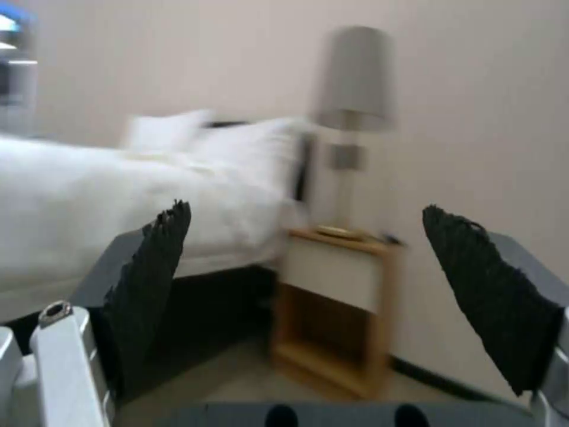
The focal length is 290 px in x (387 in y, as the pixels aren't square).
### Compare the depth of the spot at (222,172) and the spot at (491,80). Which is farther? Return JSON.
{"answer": "spot at (491,80)"}

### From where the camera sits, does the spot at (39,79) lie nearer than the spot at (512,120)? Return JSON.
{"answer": false}

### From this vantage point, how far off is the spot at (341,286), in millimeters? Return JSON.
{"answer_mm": 1032}

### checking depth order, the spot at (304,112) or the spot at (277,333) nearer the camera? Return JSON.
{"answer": "spot at (277,333)"}

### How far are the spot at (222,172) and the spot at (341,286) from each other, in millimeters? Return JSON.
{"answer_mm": 513}

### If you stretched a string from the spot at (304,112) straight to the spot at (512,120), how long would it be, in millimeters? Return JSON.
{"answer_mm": 913}

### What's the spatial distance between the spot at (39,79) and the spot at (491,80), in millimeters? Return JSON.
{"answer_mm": 3450}

